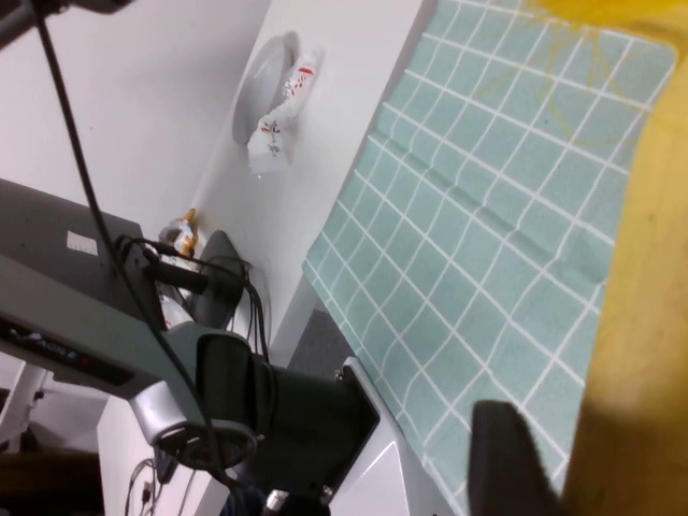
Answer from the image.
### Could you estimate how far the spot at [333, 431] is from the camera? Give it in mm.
544

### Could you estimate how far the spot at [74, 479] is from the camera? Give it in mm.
1878

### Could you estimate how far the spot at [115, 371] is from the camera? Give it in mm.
440

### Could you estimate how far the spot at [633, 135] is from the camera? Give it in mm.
404

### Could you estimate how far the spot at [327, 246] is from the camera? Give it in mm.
711

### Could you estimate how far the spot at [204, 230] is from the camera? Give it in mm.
1122

